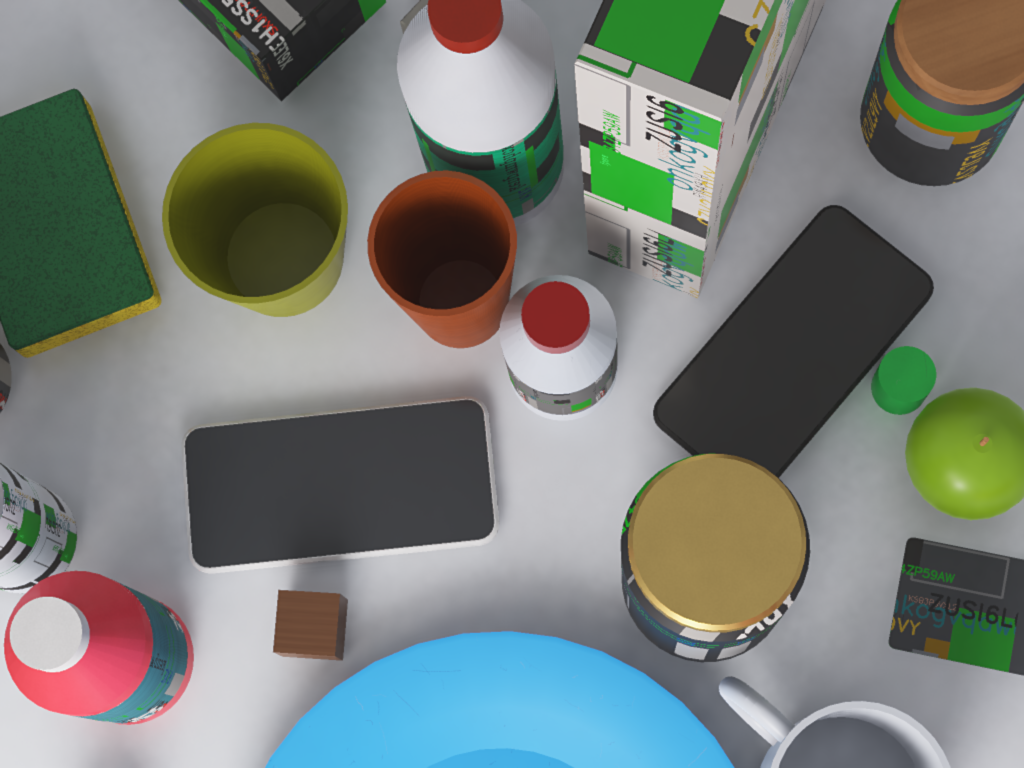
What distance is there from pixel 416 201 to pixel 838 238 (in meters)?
0.215

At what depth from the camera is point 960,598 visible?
3.348 feet

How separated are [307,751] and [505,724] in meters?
0.093

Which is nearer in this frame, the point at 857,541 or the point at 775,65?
the point at 775,65

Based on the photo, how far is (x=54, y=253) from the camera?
1052mm

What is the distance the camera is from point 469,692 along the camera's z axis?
1.012 meters

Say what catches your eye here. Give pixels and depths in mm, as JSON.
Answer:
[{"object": "mug", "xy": [836, 734], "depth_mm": 1008}, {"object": "cup", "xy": [258, 218], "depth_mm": 1072}]

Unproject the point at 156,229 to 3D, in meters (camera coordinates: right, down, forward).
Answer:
(-0.178, -0.077, 1.078)

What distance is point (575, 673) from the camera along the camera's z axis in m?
1.005

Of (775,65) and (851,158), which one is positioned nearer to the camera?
(775,65)

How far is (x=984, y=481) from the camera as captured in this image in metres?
0.979

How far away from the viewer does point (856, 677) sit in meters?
1.017

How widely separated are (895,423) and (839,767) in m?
0.166

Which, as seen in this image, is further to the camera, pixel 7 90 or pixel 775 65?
pixel 7 90

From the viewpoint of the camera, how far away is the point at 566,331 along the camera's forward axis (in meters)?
0.941

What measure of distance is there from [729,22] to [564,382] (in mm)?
226

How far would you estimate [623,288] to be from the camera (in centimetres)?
106.0

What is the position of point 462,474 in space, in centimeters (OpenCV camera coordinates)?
(-2.4, 4.4, 103.7)
